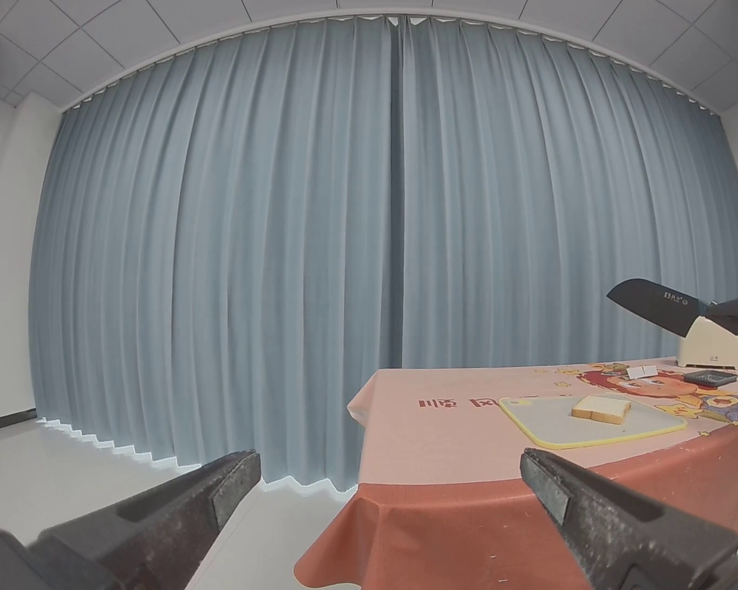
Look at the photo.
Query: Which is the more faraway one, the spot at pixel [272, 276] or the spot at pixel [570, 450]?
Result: The spot at pixel [272, 276].
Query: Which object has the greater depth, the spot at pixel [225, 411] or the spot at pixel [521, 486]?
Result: The spot at pixel [225, 411].
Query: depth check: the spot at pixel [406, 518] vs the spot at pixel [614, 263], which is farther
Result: The spot at pixel [614, 263].
